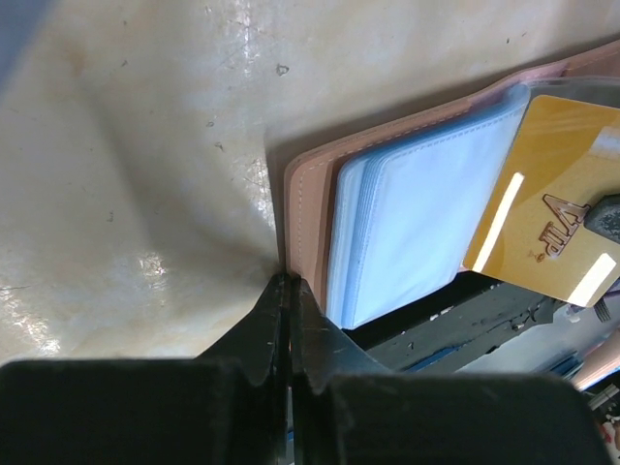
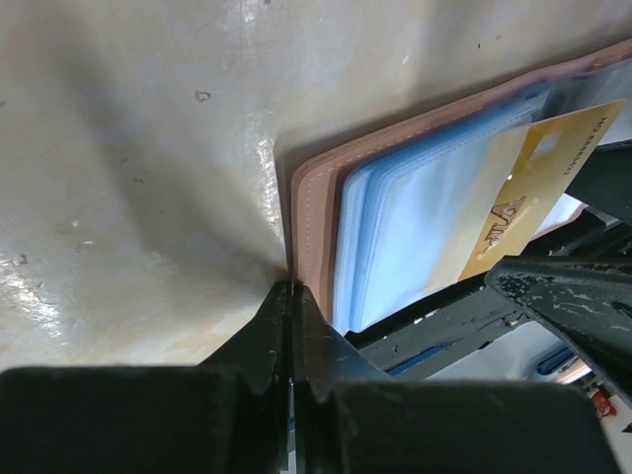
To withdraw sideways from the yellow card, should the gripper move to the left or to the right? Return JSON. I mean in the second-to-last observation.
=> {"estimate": "left"}
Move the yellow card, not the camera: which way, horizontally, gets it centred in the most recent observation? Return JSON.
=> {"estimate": "left"}
